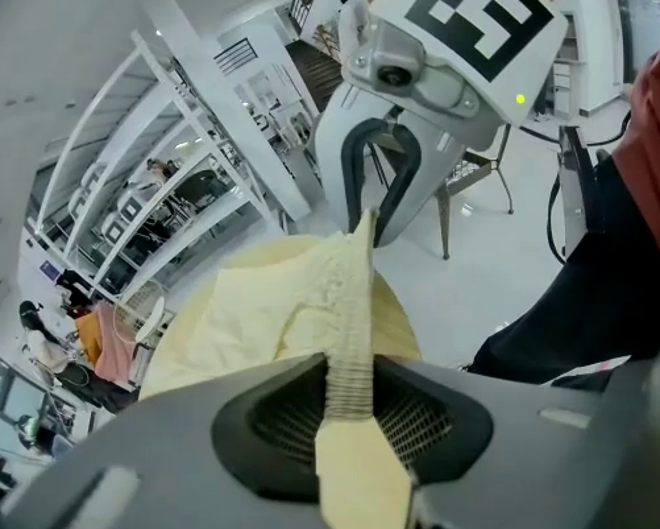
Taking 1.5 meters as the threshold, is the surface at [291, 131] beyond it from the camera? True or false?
True.
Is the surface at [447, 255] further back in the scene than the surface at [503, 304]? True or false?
True.
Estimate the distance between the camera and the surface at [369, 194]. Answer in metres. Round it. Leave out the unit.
1.8
